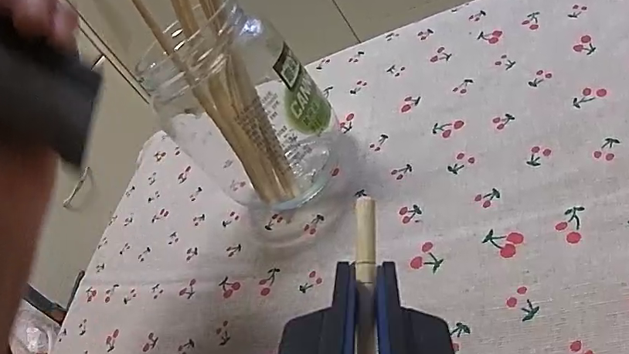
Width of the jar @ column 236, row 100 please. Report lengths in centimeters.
Looks like 8.0 centimeters.
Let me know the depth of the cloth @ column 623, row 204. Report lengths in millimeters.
The camera is 174 millimeters from the cloth @ column 623, row 204.
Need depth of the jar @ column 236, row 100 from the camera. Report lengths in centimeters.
I'd estimate 22.9 centimeters.
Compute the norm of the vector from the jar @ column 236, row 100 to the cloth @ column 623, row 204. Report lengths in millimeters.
About 184 millimeters, straight-line.
